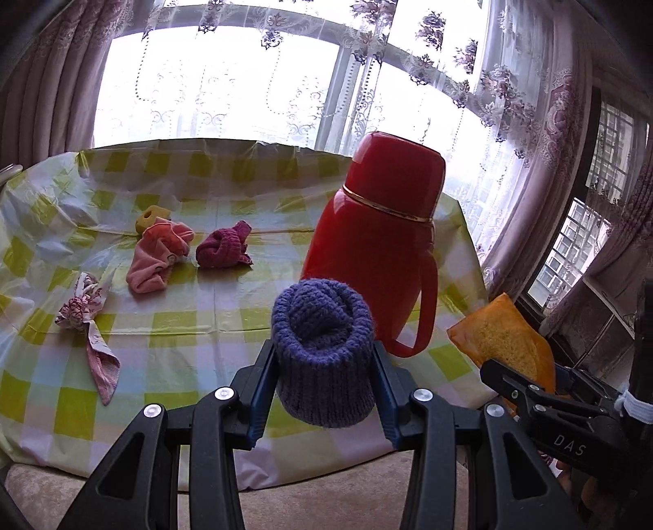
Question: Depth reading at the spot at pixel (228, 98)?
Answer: 51.4 centimetres

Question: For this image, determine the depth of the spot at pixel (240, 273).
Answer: 36.3 centimetres

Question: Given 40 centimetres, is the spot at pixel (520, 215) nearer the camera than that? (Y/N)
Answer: N

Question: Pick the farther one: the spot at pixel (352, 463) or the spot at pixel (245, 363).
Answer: the spot at pixel (245, 363)

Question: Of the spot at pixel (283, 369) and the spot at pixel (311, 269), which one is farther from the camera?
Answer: the spot at pixel (311, 269)

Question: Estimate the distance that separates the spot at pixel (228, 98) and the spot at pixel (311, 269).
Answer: 60.0 centimetres

